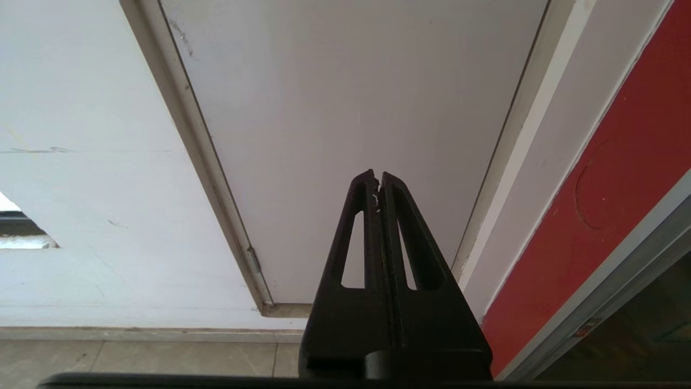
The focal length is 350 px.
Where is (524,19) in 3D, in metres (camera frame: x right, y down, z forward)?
(0.235, -0.240, 0.467)

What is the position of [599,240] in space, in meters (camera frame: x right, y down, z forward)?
(0.389, 0.065, 0.542)

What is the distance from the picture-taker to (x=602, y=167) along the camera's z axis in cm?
53.7

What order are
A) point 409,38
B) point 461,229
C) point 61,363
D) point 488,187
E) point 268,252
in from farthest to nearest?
1. point 61,363
2. point 268,252
3. point 461,229
4. point 488,187
5. point 409,38

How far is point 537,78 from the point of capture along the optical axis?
53.2cm

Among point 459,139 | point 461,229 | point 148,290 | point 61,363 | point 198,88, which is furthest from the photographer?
point 61,363

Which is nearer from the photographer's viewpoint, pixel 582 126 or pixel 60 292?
pixel 582 126

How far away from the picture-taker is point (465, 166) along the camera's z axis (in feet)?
2.181

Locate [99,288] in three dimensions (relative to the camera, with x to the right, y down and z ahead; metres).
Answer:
(-0.713, 0.257, 0.992)

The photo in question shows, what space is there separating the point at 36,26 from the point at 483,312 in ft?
3.694

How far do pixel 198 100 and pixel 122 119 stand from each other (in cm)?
12.7

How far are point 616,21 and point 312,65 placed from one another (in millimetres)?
397

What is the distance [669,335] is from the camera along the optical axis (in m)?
0.691

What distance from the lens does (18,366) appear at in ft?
3.981

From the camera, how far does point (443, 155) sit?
0.644 m

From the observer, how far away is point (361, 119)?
58.7cm

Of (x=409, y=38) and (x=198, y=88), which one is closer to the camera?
(x=409, y=38)

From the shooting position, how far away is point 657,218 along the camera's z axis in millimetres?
439

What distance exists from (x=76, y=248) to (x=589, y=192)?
3.595 ft

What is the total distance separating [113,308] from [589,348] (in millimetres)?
1311

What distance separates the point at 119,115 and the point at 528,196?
732mm

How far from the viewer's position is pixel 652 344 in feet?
2.388

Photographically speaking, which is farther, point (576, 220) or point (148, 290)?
point (148, 290)
